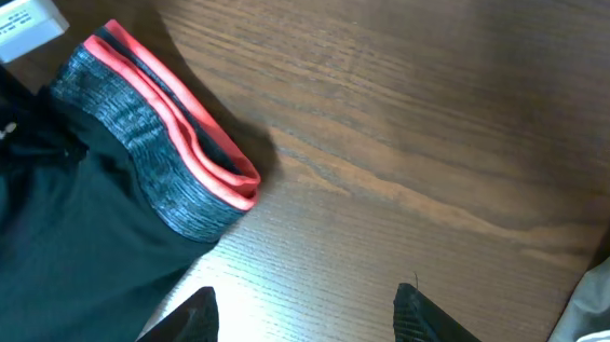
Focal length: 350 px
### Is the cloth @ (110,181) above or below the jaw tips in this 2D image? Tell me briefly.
In the 2D image, the cloth @ (110,181) is above the jaw tips.

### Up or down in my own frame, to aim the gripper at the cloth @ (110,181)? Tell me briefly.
Go down.

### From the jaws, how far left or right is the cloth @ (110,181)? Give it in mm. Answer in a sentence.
The off-center distance of the cloth @ (110,181) from the gripper centerline is 148 mm to the left.

